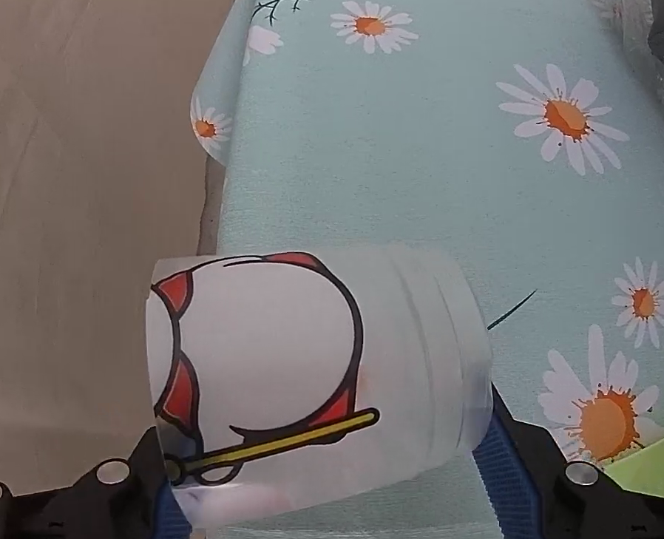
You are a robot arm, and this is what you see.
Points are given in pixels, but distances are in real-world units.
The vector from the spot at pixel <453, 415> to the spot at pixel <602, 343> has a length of 0.10 m.
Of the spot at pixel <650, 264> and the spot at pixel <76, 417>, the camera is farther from the spot at pixel <76, 417>.
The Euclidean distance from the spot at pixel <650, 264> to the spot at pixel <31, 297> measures 0.41 m.
